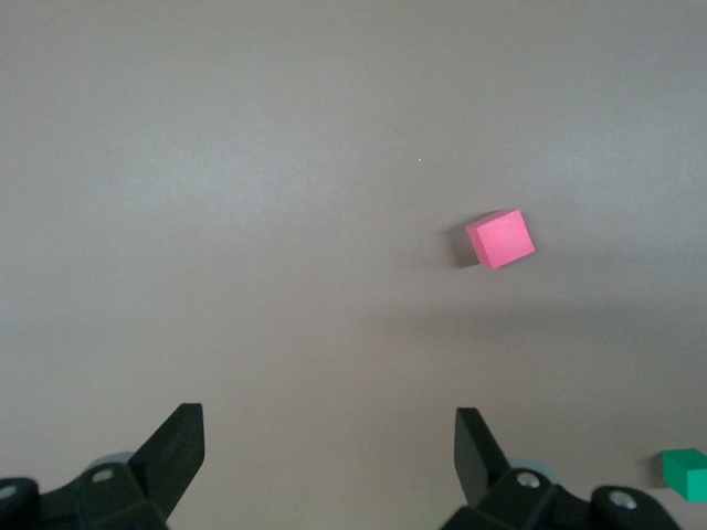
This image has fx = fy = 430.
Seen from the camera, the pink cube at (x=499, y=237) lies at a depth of 54.9 cm.
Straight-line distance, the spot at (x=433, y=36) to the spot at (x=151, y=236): 48.3 cm.
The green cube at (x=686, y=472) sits 60.2 cm from the camera.
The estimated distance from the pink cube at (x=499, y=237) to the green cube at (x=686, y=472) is 43.6 cm.
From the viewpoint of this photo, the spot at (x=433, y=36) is 57.3 cm away.
